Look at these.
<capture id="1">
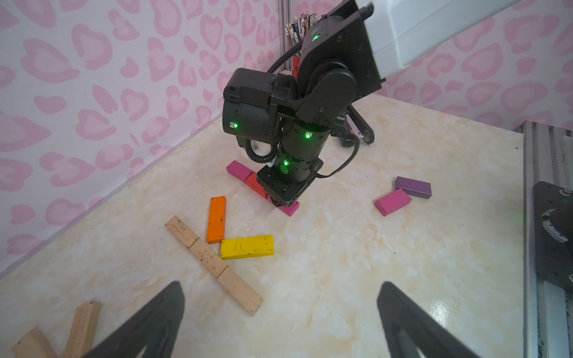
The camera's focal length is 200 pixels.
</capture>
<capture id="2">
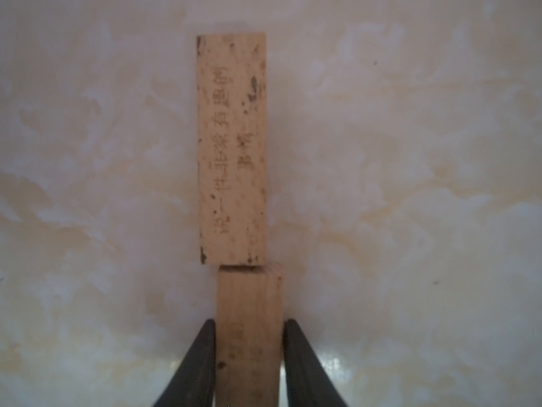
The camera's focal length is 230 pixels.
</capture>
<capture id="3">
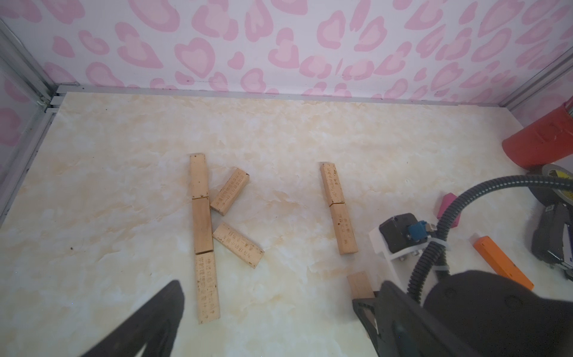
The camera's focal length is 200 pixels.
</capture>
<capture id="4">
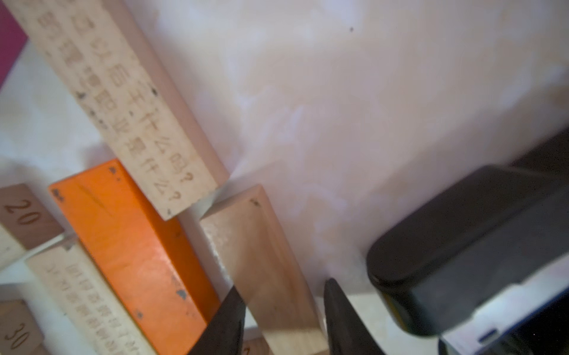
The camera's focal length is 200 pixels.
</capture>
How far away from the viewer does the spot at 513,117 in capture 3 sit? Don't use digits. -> Five hundred seventy-three millimetres.
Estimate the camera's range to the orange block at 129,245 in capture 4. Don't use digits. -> Seventy-five millimetres.
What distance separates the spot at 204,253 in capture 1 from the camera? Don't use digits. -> Three hundred forty-two millimetres.
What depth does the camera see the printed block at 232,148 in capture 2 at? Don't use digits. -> Seventy-four millimetres.
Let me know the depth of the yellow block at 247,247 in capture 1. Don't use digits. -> Three hundred forty-two millimetres.
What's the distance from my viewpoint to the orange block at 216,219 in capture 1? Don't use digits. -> Three hundred eighty-one millimetres.
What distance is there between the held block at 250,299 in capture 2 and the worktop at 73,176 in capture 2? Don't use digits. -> Eighty-seven millimetres.
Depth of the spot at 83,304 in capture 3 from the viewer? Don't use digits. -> Two hundred thirty-eight millimetres.
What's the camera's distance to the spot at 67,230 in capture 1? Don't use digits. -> Four hundred twenty millimetres.
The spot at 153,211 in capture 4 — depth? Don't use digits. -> Seventy-five millimetres.
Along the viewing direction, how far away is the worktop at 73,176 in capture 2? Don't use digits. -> Eighty-eight millimetres.
